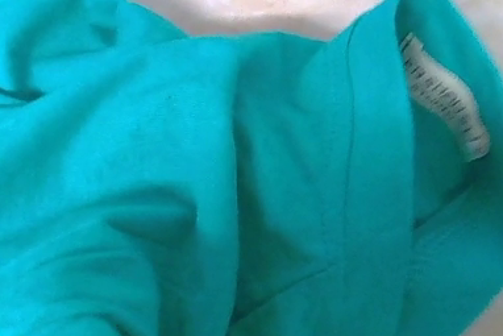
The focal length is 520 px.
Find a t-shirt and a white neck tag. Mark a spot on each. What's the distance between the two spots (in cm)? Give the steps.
T-shirt: pixel (103, 190), depth ≈ 14.0 cm
White neck tag: pixel (445, 91), depth ≈ 14.9 cm
Gap across the image ≈ 10.1 cm
Depth gap = 14.9 - 14.0 = 0.9 cm
Straight-line distance = √(gap across the image² + depth gap²) = √(10.1² + 0.9²) = 10.1 cm
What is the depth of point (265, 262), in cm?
15.2
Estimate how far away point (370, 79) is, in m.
0.149
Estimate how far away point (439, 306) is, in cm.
14.6
